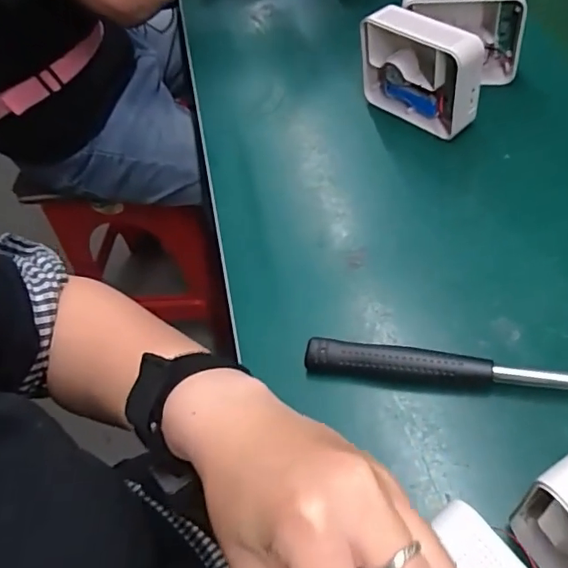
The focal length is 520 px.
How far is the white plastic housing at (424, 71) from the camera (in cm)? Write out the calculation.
Opposite edges: (422, 15), (423, 130)
Physical size ~ 11.8 cm
Size in the image = sqrt((423 - 422)**2 + (130 - 15)**2) = 115 px
Distance = focal length * physical size / size in the image = 520 * 11.8 / 115 = 53.4 cm
